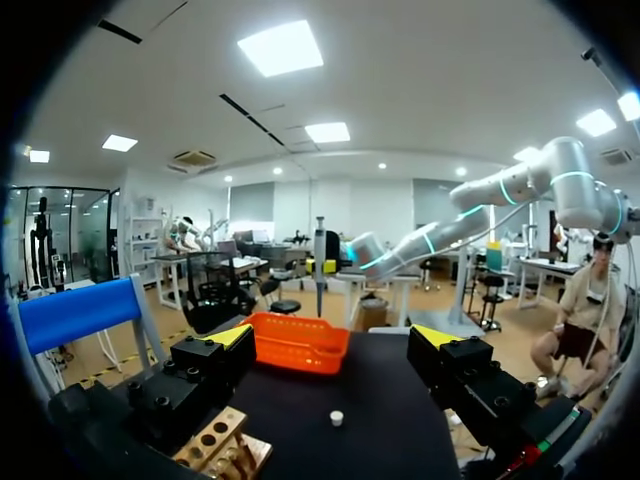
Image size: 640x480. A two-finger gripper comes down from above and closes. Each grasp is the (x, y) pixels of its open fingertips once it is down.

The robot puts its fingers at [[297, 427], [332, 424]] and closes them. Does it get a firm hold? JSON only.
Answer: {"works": false, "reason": "finger_hits_object"}

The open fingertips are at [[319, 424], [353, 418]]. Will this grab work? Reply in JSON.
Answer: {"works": true}

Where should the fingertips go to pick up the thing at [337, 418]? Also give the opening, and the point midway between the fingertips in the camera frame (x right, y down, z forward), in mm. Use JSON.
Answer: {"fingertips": [[324, 421], [347, 421]], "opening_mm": 42, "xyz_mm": [11, 311, 292]}

